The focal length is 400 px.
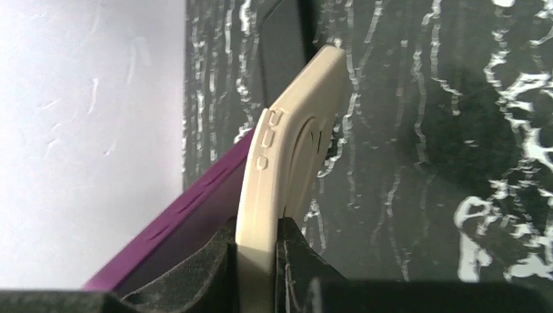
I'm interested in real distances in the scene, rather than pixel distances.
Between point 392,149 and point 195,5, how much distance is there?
48.0cm

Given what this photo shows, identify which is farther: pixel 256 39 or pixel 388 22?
pixel 256 39

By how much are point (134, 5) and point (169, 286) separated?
26.86 inches

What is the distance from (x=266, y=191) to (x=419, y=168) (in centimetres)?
13.9

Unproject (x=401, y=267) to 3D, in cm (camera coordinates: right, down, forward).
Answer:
(7.9, 7.0, 24.4)

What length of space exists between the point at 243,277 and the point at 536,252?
0.457 ft

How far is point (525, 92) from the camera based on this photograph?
178 mm

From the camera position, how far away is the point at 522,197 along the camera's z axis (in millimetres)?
178

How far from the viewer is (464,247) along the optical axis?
0.672 ft

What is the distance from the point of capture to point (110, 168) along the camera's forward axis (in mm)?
676

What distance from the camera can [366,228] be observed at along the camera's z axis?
0.899 ft

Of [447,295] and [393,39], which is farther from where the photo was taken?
[393,39]

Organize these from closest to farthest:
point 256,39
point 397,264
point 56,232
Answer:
point 397,264, point 256,39, point 56,232

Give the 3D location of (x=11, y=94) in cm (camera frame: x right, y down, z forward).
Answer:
(-40.1, -9.4, 60.1)

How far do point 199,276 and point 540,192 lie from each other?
15.9 cm

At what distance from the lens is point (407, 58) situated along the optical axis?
24.0cm

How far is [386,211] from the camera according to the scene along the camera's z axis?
0.256 metres

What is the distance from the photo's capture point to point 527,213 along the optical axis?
176 mm

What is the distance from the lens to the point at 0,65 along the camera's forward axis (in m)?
0.591

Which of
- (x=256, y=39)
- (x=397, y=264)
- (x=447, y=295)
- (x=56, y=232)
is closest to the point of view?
(x=447, y=295)

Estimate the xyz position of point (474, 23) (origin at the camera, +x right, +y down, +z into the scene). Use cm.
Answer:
(10.0, -6.7, 20.2)

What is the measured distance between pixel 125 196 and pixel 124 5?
1.055 feet

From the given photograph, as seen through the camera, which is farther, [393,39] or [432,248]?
[393,39]
